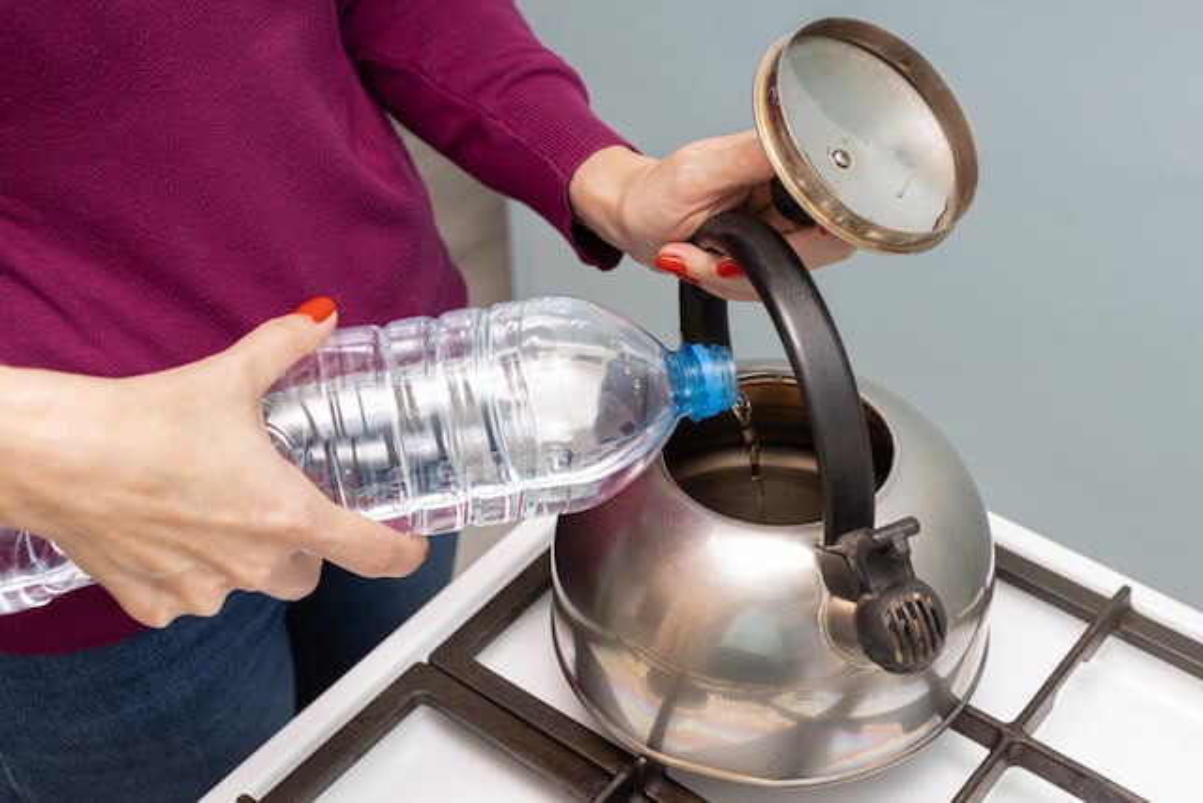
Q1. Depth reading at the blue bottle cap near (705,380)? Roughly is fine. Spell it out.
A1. Thirty-four inches

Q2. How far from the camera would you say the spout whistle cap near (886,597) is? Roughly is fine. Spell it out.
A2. Thirty-one inches

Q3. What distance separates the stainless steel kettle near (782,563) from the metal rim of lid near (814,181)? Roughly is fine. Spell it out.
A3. Six inches

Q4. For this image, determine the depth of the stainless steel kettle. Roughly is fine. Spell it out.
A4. Thirty-three inches

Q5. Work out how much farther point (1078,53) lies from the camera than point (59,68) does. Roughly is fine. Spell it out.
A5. Sixteen inches

